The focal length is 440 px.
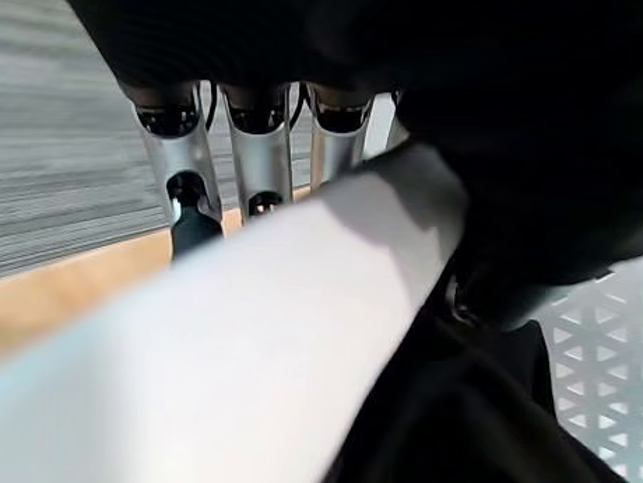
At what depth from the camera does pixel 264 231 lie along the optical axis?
0.07m

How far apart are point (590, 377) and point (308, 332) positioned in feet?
0.64

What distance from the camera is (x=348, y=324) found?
71 millimetres

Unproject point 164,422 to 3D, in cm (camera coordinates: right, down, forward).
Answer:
(-2.0, 2.3, 5.4)

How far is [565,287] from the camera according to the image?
9.4 centimetres

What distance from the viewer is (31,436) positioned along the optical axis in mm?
49

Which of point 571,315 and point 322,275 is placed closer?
point 322,275

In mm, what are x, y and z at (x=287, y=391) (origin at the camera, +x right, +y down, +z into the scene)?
(-5, 22, 62)

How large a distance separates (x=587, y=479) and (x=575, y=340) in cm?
13.8

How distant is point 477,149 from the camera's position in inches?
2.62

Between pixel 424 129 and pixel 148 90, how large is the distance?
53 mm

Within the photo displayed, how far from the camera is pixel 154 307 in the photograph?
6.2 centimetres

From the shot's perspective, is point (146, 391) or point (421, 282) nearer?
point (146, 391)

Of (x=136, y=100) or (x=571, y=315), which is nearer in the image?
(x=136, y=100)

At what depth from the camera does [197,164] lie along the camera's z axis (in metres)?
0.12

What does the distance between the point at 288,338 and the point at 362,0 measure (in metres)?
0.05

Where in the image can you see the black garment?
(467, 475)

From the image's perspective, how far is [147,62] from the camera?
7.5cm
